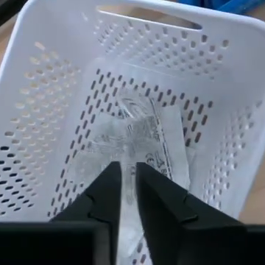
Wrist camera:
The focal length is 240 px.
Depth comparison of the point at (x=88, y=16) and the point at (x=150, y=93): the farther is the point at (x=150, y=93).
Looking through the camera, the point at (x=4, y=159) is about 6.4 inches away.
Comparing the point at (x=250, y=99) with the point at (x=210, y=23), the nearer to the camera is the point at (x=210, y=23).
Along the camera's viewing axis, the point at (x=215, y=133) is 7.6 inches out.
